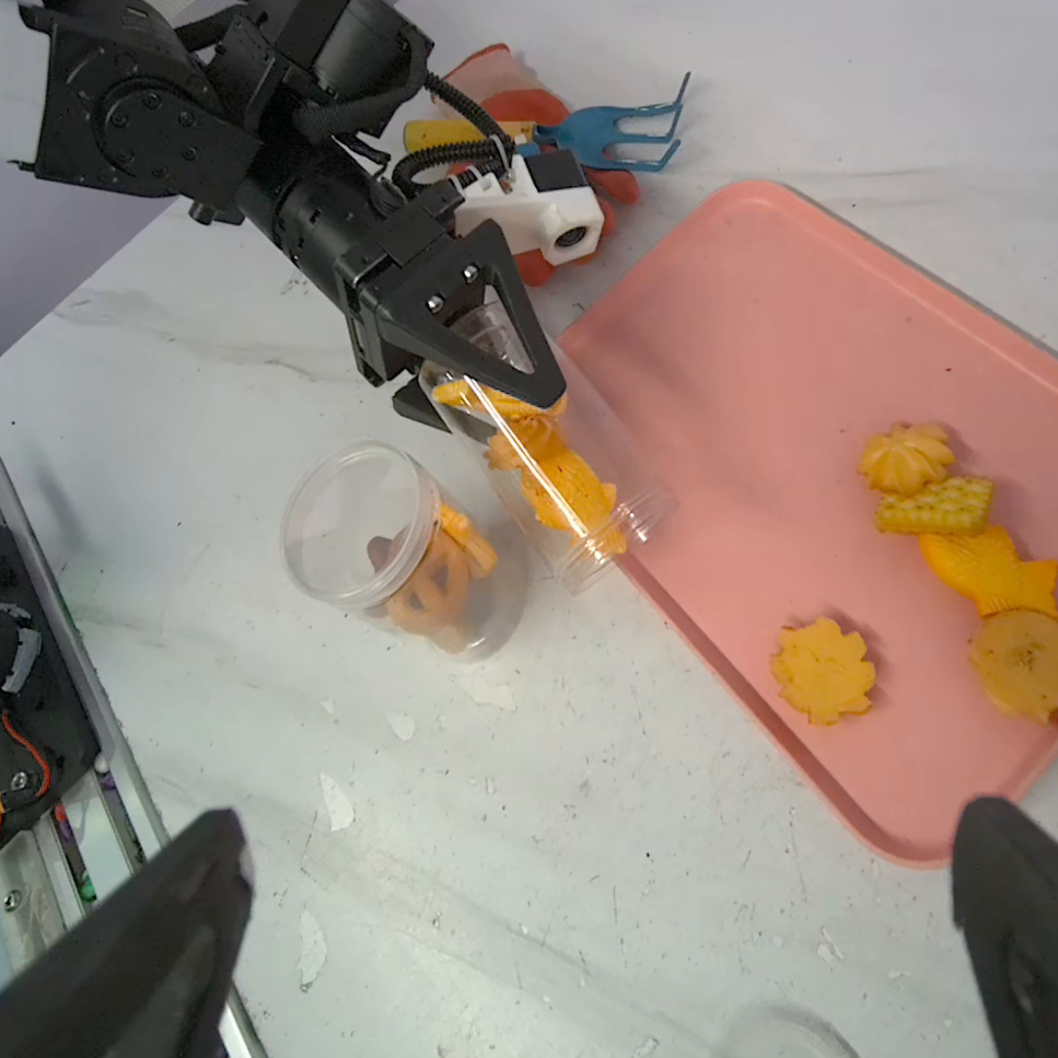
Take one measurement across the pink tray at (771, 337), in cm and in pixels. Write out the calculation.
Actual size ≈ 22.1 cm
Opposite edges: (701, 655), (1022, 334)
Size in pixels = √((1022 − 701)² + (655 − 334)²) = 454 px
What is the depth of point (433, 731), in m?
0.375
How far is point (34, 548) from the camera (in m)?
0.503
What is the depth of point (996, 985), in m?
0.087
